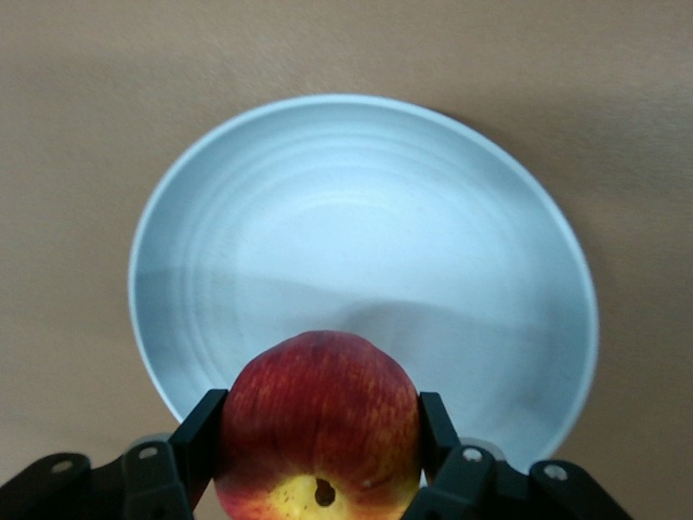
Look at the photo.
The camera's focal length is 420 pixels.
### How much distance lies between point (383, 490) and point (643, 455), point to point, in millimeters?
153 mm

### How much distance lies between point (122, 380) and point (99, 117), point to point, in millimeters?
149 mm

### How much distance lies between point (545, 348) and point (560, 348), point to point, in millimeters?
6 mm

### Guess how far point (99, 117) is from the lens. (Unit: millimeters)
195 mm

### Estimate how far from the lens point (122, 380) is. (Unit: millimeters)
247 mm

